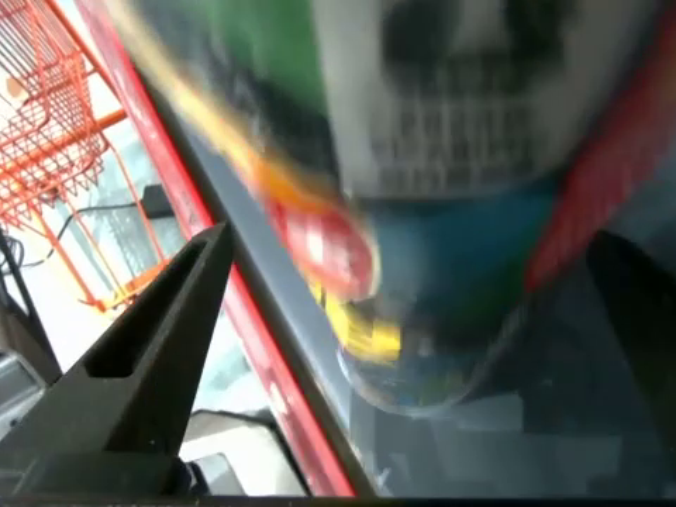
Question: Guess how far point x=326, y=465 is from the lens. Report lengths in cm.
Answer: 20.2 cm.

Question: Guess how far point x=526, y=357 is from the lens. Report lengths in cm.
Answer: 20.6 cm.

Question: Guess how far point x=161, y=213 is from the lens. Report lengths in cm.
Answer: 130.9 cm.

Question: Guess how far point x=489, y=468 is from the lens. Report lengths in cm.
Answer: 18.8 cm.

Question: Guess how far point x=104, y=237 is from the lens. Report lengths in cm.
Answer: 138.5 cm.

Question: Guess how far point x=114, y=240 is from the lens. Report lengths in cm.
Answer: 137.2 cm.

